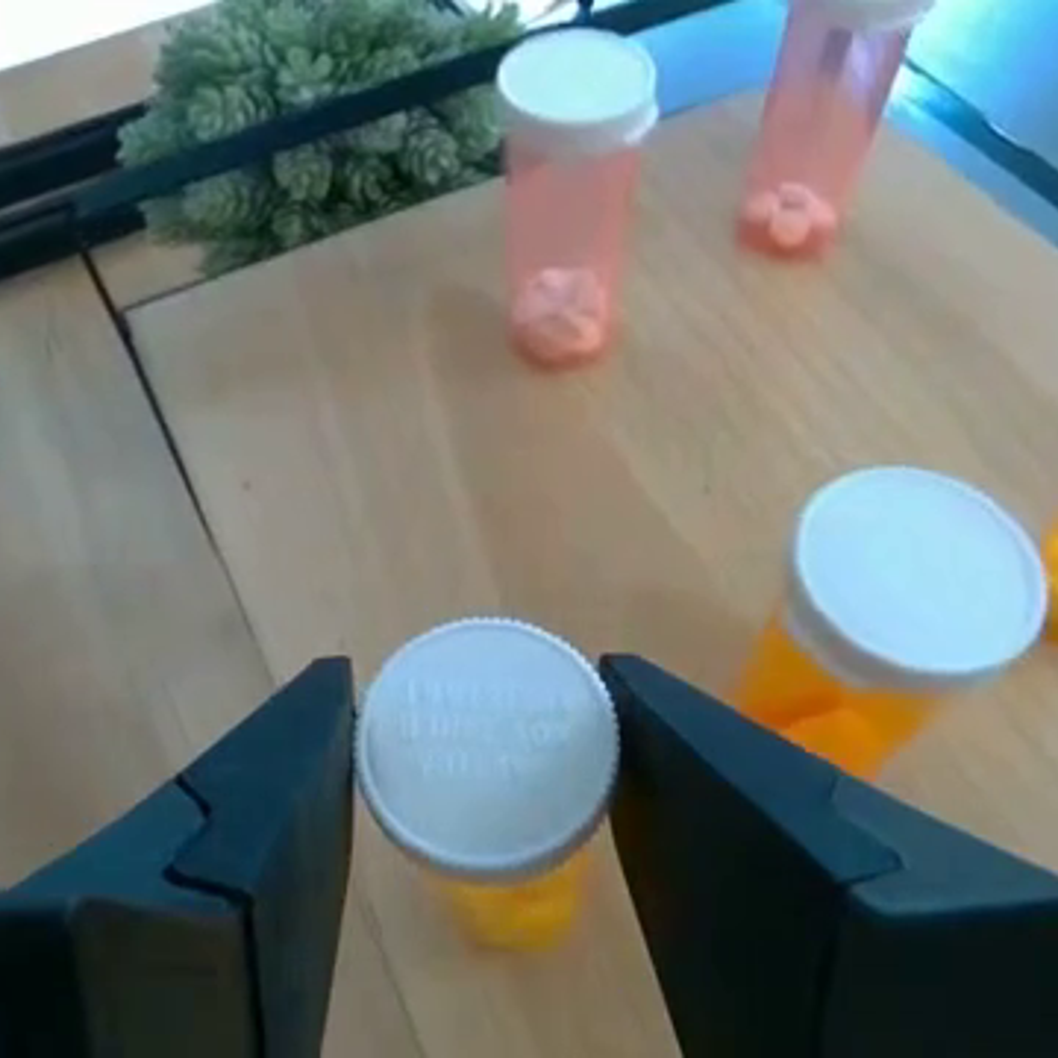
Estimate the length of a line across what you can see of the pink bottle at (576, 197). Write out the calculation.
Physical size ≈ 2.3 cm
Edge pixels: (506, 201), (632, 194)
Size in pixels = √((632 - 506)² + (201 - 194)²) = 126 px
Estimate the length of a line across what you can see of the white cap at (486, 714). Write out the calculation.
Physical size ≈ 2.5 cm
Edge pixels: (486, 621), (486, 877)
Size in pixels = 877 - 621 = 256 px
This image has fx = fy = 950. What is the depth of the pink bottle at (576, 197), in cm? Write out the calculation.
Depth = focal length · physical size / size in pixels = 950 · 2.3 / 126 = 17.3 cm
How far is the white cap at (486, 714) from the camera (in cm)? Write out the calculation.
Depth = focal length · physical size / size in pixels = 950 · 2.5 / 256 = 9.3 cm
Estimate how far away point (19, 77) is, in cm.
54.6
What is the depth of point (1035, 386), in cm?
19.1
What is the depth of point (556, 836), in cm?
8.8
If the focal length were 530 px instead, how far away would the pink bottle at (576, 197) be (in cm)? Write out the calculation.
Depth = focal length · physical size / size in pixels = 530 · 2.3 / 126 = 9.7 cm
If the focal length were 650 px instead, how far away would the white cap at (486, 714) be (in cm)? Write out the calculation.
Depth = focal length · physical size / size in pixels = 650 · 2.5 / 256 = 6.3 cm
